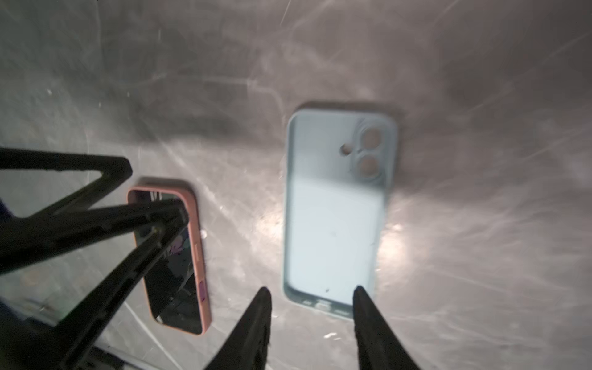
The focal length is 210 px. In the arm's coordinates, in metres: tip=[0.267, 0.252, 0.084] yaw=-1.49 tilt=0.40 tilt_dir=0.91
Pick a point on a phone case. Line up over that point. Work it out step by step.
Phone case: pixel (342, 145)
Where the gripper would land: (334, 227)
Offset right in the image ≈ 0.005 m
Offset up in the image ≈ 0.060 m
Image right, in the arm's axes = (cos(yaw), sin(yaw)) = (cos(-1.49), sin(-1.49)) = (0.081, -0.997)
Image up, in the arm's axes = (-sin(yaw), cos(yaw)) = (0.997, 0.081)
Move = offset right * image right + offset up * image up = 0.005 * (0.081, -0.997) + 0.060 * (0.997, 0.081) = (0.060, 0.000) m
New position = tip + move = (0.267, 0.252) + (0.060, 0.000) = (0.327, 0.252) m
Distance to move = sqrt(0.060^2 + 0.000^2) = 0.060 m
Lined up to begin with (within 0.02 m)? 0.060 >= 0.02, so no
